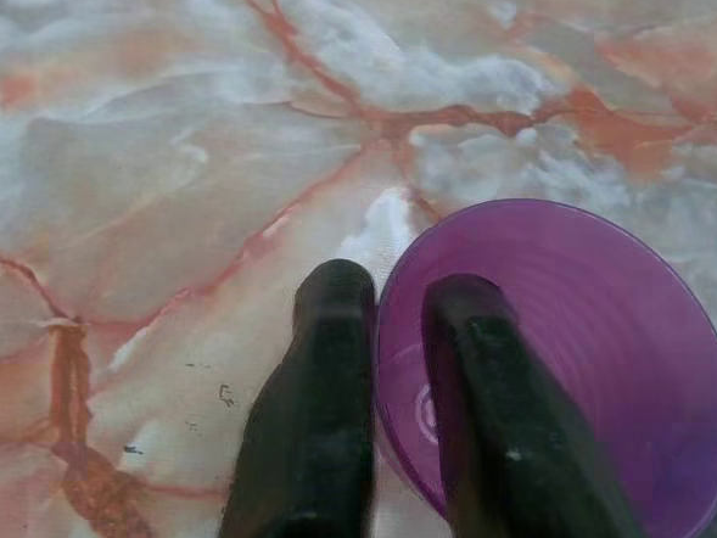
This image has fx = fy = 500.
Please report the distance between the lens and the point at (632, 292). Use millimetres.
Approx. 125 millimetres
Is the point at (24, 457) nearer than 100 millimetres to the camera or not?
No
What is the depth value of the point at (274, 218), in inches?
Approx. 7.8 inches
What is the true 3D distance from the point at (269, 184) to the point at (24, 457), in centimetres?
Approx. 12.6 centimetres
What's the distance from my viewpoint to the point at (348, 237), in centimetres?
Approx. 19.9 centimetres
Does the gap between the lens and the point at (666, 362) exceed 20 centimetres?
No
